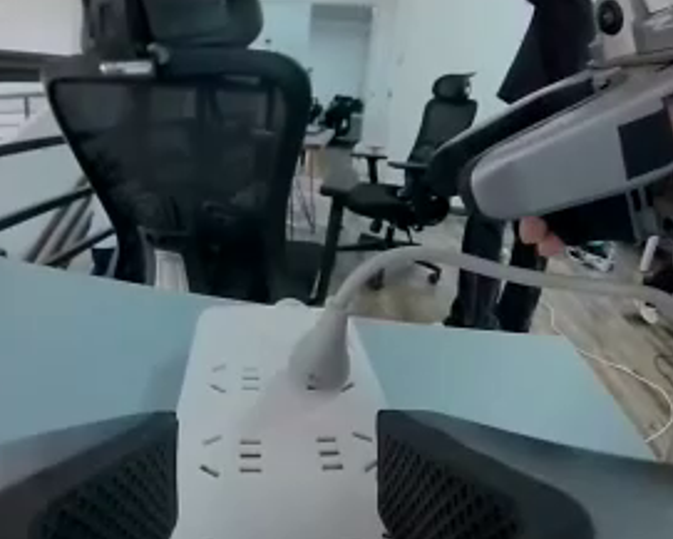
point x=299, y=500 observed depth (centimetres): 11.3
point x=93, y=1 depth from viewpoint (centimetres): 36.6
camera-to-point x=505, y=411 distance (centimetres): 20.9
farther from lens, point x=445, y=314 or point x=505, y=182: point x=445, y=314
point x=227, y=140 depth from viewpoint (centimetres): 55.0
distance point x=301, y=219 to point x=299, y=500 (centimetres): 273.2
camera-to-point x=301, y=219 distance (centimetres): 279.6
